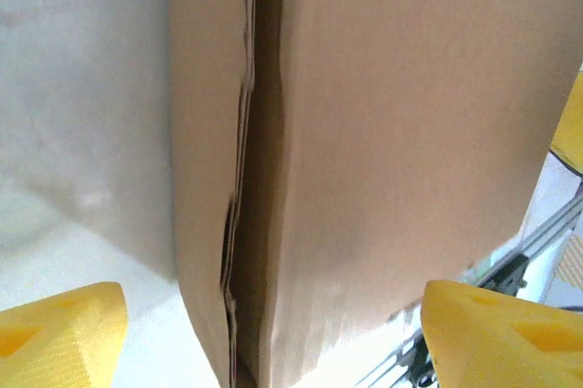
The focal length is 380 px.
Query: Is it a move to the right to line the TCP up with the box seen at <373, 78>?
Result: yes
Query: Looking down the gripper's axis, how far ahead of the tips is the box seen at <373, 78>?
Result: 14 mm
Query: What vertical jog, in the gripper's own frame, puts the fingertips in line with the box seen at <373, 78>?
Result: up: 52 mm
